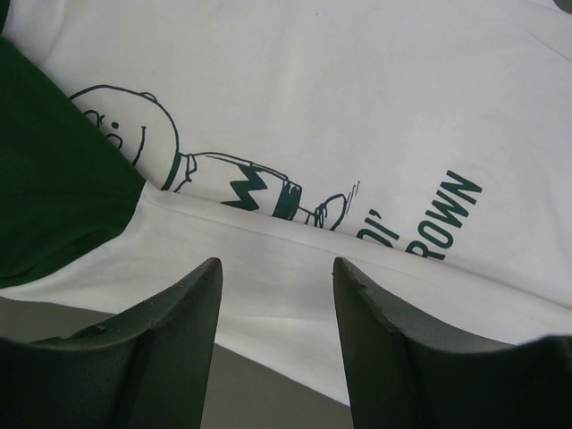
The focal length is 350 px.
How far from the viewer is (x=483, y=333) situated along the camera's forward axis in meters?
0.260

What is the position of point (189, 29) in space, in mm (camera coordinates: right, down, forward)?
(-69, -134, 248)

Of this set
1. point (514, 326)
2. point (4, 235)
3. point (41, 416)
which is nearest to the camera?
point (41, 416)

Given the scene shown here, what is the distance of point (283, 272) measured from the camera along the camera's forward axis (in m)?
0.249

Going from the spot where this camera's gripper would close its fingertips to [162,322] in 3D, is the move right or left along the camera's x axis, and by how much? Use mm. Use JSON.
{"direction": "left", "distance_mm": 25}

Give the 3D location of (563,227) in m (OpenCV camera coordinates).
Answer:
(0.214, 0.008, 0.267)

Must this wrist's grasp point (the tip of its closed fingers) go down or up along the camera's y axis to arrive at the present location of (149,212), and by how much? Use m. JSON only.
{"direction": "up", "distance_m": 0.024}

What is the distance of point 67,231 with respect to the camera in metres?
0.217

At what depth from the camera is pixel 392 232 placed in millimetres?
260

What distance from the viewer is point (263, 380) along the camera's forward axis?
0.252m

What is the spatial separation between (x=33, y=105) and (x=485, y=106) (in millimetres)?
313

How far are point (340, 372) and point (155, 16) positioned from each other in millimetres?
287

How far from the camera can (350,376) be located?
112 mm

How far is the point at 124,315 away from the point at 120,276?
0.174 meters

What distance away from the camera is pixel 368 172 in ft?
0.848

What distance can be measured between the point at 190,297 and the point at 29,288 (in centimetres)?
19.4

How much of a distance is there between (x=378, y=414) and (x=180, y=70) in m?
0.245

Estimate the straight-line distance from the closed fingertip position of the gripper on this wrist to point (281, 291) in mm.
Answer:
104

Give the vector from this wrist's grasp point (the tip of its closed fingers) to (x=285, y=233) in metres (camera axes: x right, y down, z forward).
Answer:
(0.003, -0.009, 0.101)

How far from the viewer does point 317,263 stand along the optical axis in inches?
9.87

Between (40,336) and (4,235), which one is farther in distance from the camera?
(40,336)

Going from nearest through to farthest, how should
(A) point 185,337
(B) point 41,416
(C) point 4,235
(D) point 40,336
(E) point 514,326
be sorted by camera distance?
(B) point 41,416
(A) point 185,337
(C) point 4,235
(D) point 40,336
(E) point 514,326

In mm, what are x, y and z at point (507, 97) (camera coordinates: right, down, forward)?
(170, -92, 265)

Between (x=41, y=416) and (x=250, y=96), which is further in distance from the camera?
(x=250, y=96)

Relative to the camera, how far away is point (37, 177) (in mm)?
216

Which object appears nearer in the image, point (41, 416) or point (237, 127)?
point (41, 416)

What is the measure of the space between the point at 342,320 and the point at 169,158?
7.04 inches
